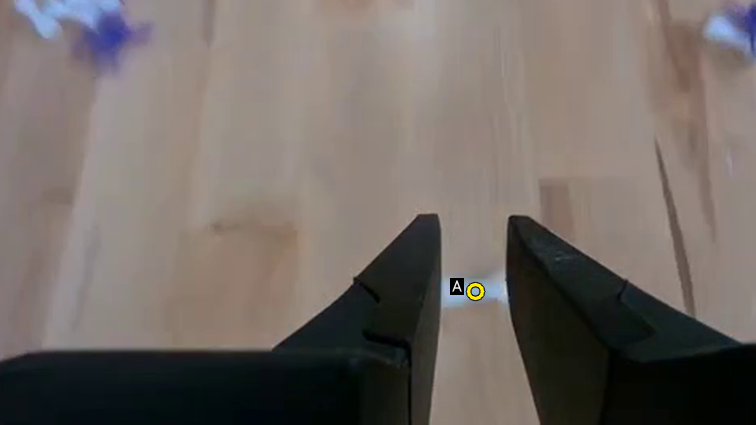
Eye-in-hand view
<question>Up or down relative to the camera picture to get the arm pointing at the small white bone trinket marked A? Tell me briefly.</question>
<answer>Camera frame says down.</answer>
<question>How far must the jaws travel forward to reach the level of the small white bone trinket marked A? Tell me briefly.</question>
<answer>Approx. 5.3cm.</answer>
